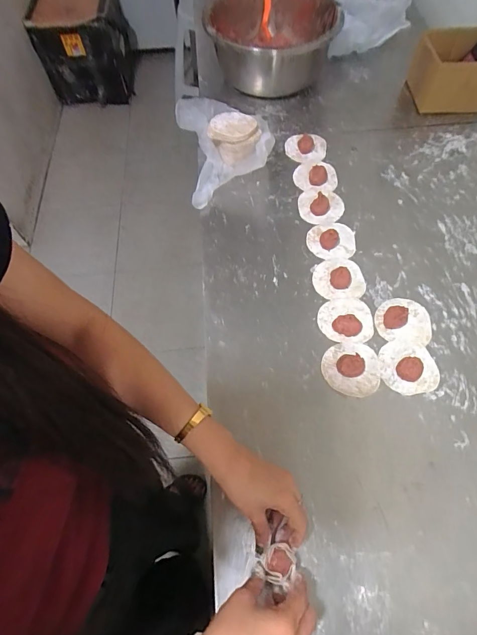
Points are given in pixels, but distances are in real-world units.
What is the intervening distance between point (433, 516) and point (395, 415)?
0.123 meters

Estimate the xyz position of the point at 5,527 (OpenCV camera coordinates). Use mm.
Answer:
(-113, 102, 178)

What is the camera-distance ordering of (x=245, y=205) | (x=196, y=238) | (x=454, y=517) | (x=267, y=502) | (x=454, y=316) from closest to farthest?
(x=267, y=502), (x=454, y=517), (x=454, y=316), (x=245, y=205), (x=196, y=238)

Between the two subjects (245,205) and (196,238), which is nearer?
(245,205)

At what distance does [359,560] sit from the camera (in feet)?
1.393

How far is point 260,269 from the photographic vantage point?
622 millimetres

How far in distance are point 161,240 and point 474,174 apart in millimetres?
1427

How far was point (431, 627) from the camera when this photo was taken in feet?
1.298

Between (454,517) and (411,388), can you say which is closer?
(454,517)

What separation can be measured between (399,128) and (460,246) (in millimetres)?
355

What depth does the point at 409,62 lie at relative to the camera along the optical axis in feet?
2.848

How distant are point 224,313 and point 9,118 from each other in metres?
1.733

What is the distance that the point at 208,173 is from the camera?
2.348 ft

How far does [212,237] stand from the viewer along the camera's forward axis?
2.187 ft

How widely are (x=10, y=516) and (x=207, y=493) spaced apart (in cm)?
107.1

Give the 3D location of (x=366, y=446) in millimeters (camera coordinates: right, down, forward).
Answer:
(167, 169, 478)

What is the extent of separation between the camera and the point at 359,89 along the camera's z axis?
0.942 metres

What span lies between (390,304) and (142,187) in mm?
1776

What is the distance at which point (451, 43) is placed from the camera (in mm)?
789

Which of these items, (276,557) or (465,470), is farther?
(465,470)

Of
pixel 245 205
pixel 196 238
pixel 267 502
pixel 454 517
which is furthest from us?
pixel 196 238

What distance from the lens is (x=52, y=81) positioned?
2.039 metres

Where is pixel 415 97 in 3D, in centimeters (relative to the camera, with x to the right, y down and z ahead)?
(41.6, -51.8, 86.1)
